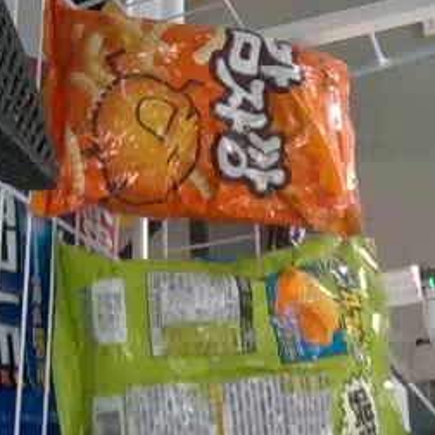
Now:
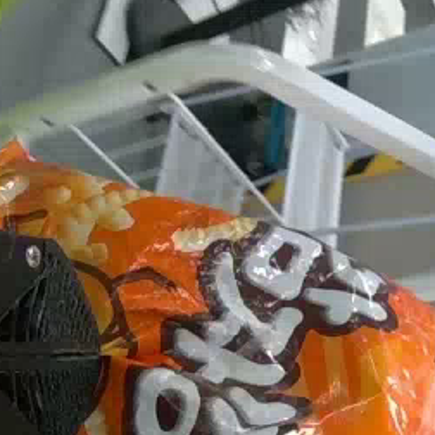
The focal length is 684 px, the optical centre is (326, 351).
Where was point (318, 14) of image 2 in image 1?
out of view
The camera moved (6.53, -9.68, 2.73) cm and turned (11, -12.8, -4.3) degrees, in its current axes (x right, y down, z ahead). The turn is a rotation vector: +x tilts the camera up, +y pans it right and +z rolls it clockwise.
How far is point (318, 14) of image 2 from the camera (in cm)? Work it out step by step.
Same point in image 1: out of view, so can't triangulate
Depth by eye ~ 323.4 cm
